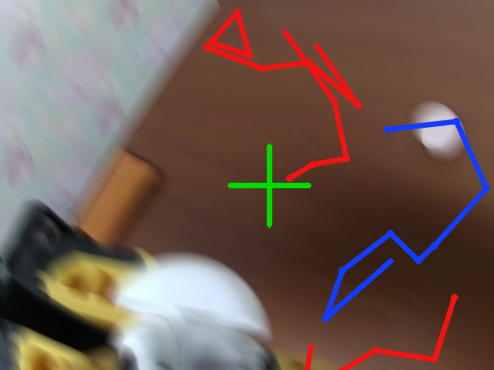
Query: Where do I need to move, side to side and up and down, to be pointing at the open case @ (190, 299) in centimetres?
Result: left by 0.6 centimeters, then up by 1.1 centimeters
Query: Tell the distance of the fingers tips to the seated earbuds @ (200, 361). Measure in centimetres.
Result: 0.5 centimeters
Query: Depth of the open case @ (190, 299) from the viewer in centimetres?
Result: 9.8 centimeters
